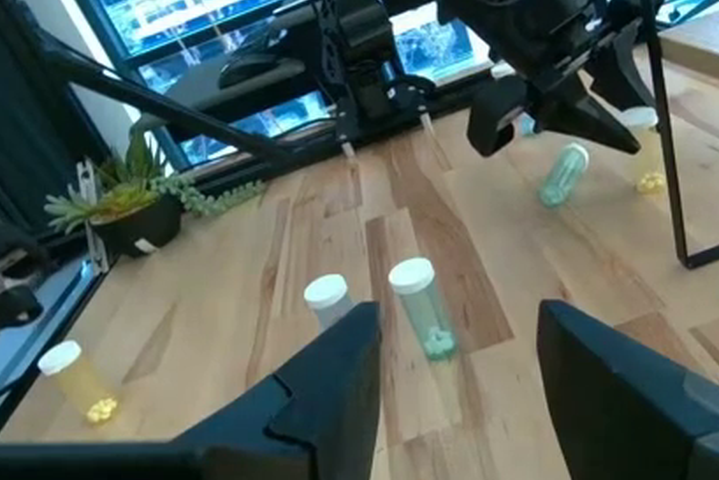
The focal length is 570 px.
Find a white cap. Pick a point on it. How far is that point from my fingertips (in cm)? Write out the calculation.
Where the fingertips would meet: at (470, 322), depth ≈ 10.9 cm
White cap: at (412, 275), depth ≈ 33.3 cm
Forward = object depth - fingertip depth = 33.3 - 10.9 = 22.4 cm
Right of the fingertips ≈ -1.2 cm
Down from the fingertips ≈ 1.0 cm
Straight-line distance = √(forward² + right² + down²) = √(22.4² + (-1.2)² + 1.0²) = 22.5 cm
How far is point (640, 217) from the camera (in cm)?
41.4
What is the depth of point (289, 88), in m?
1.084
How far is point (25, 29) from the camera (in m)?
0.628
